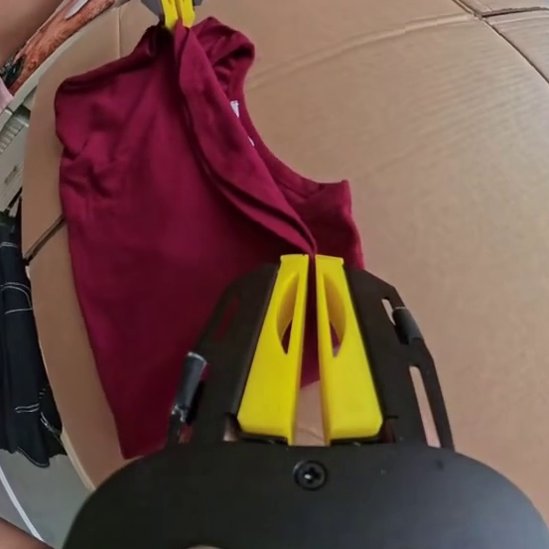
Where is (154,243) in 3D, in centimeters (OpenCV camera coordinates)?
(-12.8, -3.1, 28.1)

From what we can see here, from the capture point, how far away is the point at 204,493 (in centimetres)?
4.4

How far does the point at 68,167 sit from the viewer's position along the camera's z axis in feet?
1.099

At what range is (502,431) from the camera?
7.48 inches

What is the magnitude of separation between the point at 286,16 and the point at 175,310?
43.5 cm

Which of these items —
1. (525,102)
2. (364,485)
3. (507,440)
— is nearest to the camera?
(364,485)

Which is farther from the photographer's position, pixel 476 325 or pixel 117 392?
pixel 117 392

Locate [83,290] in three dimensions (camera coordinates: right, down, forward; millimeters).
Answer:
(-240, 22, 308)

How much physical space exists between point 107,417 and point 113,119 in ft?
1.301

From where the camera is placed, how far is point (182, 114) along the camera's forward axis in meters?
0.295

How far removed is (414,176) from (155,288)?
28.6 centimetres

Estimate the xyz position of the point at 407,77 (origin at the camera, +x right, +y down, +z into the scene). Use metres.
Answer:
(0.152, -0.233, 0.253)

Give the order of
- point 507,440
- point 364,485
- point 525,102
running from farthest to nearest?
point 525,102 > point 507,440 > point 364,485

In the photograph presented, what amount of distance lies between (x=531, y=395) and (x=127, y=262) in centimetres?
45.1

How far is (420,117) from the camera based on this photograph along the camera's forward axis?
245mm

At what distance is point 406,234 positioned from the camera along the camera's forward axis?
0.774ft

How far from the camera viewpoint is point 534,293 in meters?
0.199

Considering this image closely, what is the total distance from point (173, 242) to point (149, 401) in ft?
0.540

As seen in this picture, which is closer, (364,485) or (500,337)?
(364,485)

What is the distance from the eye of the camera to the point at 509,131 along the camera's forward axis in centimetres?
21.9

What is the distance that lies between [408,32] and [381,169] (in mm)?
239

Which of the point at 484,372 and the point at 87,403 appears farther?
the point at 87,403

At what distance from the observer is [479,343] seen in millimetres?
209
